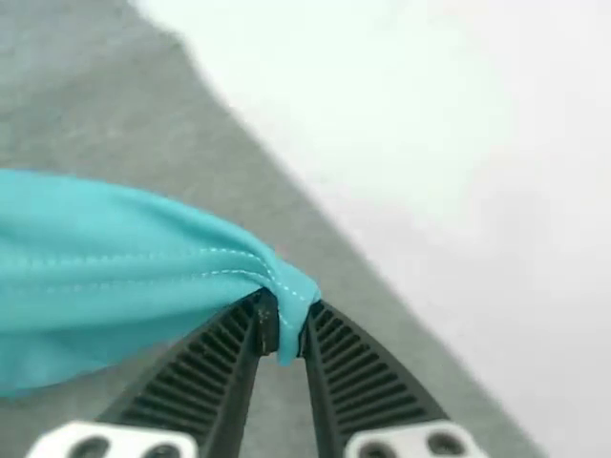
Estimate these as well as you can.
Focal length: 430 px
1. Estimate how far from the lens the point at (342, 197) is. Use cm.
42.4 centimeters, roughly.
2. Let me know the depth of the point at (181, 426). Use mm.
Somewhere near 81 millimeters.
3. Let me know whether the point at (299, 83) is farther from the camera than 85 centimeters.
No.
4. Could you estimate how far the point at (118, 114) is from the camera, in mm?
Close to 362 millimeters.
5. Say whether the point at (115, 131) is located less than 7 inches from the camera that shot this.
No.
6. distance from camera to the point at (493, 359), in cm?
40.8 centimeters or so.
